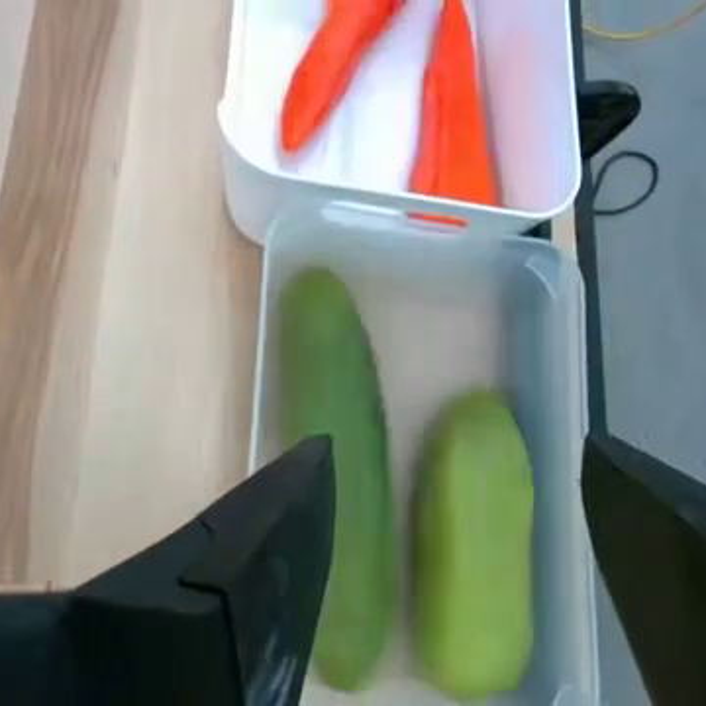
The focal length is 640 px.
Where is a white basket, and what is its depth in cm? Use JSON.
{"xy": [530, 65], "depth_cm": 29.8}
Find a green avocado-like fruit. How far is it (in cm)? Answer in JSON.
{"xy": [473, 493], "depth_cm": 25.2}
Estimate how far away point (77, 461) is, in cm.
24.6
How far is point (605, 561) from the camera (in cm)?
9.6
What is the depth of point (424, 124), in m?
0.318
